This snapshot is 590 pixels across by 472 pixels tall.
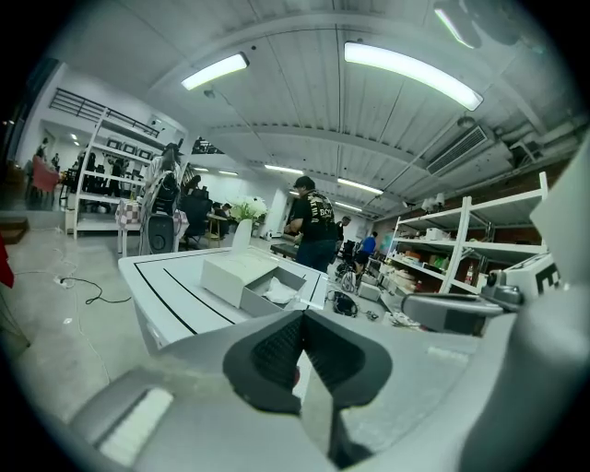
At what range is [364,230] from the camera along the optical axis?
4.21 m

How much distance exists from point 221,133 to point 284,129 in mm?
1659

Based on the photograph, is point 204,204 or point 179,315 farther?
point 204,204

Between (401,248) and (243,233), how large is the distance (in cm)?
328.7

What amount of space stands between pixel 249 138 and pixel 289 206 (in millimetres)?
2411

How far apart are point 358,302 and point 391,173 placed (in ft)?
8.98

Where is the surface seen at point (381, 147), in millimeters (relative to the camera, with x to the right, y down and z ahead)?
(1349, -1458, 1821)

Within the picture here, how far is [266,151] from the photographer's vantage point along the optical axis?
3.34m

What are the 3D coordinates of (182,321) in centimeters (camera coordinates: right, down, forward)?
(-21.7, 15.7, 19.3)

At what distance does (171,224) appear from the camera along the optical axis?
117.8 cm

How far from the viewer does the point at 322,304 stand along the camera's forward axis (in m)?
0.46

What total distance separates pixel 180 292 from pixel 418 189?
407.7 cm

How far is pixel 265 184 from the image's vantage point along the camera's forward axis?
4.43 m

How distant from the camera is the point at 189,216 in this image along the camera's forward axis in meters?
1.88

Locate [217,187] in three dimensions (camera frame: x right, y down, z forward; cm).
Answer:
(-283.4, -177.8, 434.7)

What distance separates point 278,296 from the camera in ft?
1.25

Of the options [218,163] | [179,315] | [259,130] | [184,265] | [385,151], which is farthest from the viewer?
[218,163]

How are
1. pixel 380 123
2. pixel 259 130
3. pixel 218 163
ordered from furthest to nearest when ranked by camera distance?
pixel 218 163 > pixel 259 130 > pixel 380 123

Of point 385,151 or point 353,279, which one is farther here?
point 353,279

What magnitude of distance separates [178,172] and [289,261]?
1509 millimetres

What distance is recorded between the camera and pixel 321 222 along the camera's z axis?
1430 millimetres

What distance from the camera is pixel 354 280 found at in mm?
2677
